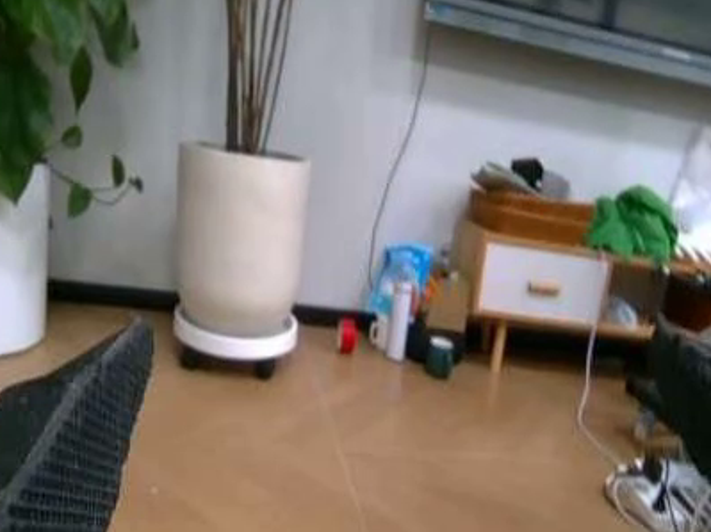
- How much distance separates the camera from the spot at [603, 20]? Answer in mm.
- Depth: 2285 mm.
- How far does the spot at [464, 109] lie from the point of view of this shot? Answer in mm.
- Roughly 2345 mm from the viewpoint.
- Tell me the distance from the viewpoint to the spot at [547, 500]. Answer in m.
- Roughly 1.439 m from the viewpoint.
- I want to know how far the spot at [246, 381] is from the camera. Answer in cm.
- 177.1 cm or so.
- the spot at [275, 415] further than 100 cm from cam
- Yep.
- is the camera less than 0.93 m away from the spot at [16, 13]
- Nope.
